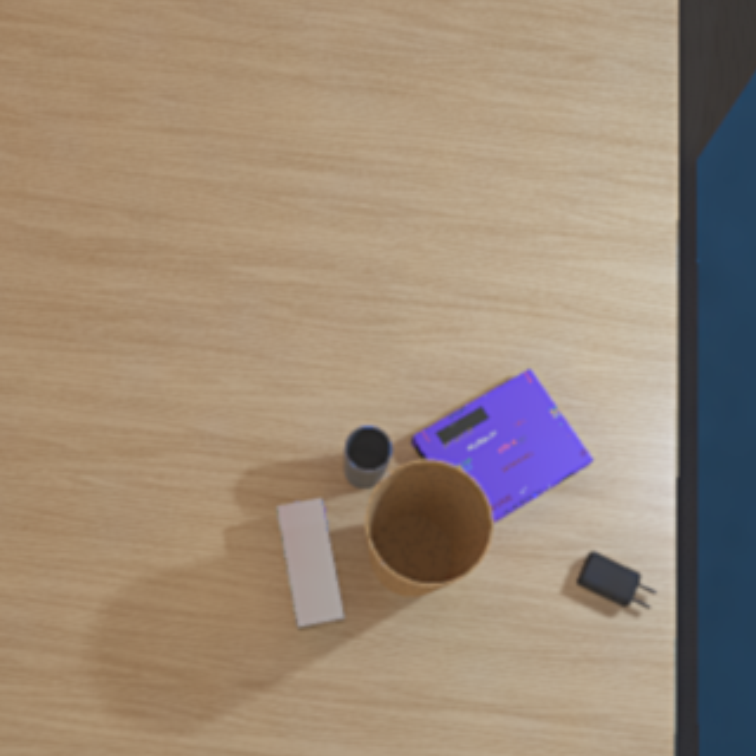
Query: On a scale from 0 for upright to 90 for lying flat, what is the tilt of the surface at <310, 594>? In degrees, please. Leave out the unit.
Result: 90
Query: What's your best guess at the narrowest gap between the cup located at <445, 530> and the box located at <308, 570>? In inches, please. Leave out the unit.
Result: 1
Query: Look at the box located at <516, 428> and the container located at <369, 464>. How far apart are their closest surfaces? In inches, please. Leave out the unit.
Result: 1
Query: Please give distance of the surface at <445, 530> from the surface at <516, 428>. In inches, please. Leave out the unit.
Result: 4
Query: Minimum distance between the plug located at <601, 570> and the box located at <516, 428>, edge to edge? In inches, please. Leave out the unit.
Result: 2
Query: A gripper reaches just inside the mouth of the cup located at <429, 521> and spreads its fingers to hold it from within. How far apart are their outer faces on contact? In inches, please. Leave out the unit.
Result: 3
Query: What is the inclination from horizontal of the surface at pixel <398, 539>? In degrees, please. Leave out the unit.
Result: 0
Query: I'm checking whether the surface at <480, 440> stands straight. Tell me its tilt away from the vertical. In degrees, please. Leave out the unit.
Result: 90
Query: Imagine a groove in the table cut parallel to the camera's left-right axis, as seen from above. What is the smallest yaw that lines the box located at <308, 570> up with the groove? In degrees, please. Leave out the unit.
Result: 79
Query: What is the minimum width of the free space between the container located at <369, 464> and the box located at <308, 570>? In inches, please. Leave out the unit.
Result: 1
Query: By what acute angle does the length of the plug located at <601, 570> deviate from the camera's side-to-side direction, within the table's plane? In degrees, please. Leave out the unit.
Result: 26
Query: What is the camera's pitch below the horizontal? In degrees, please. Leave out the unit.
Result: 70
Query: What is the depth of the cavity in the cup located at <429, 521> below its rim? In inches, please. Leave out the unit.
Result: 5
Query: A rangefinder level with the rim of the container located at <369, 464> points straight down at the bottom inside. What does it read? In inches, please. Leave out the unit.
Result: 2
